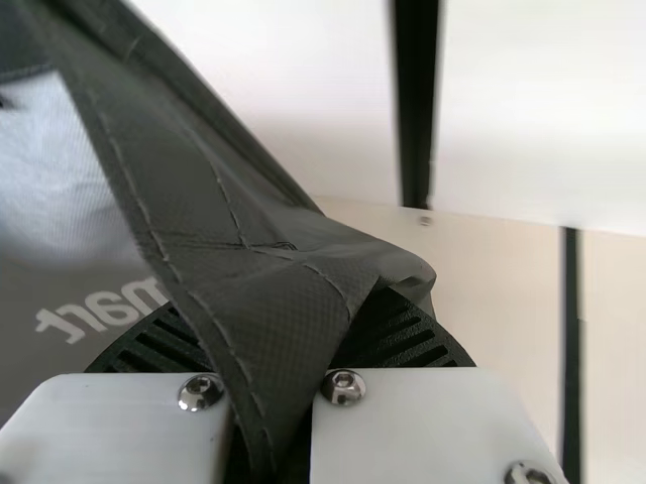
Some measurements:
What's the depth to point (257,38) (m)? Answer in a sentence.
Its depth is about 0.370 m.
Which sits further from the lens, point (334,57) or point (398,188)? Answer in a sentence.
The farther one is point (398,188).
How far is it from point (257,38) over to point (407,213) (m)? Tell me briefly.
Approximately 0.277 m.
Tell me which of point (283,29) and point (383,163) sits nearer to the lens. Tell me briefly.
Going with point (283,29).
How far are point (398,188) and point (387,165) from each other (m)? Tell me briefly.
approx 0.042 m
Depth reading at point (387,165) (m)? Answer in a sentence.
I'd estimate 0.472 m.
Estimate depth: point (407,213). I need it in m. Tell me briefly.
Roughly 0.524 m.
